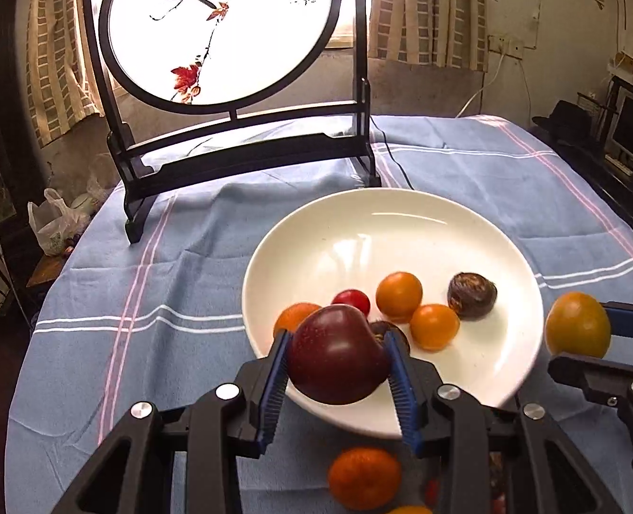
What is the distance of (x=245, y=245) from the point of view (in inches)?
12.61

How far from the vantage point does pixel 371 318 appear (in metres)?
0.23

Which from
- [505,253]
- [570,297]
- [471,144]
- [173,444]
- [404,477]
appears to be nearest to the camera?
[173,444]

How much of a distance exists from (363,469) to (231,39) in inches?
16.58

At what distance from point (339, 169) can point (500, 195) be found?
244mm

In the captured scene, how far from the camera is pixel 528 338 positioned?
0.17 m

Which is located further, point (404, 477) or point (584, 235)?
point (584, 235)

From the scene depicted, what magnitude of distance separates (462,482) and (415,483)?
0.14 m

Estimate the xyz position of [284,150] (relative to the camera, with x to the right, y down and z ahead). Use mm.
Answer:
(-45, -146, 382)

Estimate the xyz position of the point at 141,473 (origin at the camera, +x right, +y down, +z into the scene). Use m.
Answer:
(-0.041, 0.048, 0.043)

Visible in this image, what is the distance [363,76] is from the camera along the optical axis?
1.045ft

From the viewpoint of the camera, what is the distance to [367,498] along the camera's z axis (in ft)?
0.39

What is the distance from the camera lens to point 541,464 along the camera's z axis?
38 mm

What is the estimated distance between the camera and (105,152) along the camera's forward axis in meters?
0.92

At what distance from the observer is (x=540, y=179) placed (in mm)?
379

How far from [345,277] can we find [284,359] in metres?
0.17

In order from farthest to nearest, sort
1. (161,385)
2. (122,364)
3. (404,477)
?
(122,364)
(161,385)
(404,477)

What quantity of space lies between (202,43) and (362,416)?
403 millimetres

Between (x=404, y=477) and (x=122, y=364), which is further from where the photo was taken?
(x=122, y=364)

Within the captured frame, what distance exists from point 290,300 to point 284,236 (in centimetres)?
6.6

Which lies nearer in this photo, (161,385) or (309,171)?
(161,385)

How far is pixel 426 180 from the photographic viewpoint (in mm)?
389

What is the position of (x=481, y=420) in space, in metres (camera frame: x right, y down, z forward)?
(0.042, 0.043, 0.059)
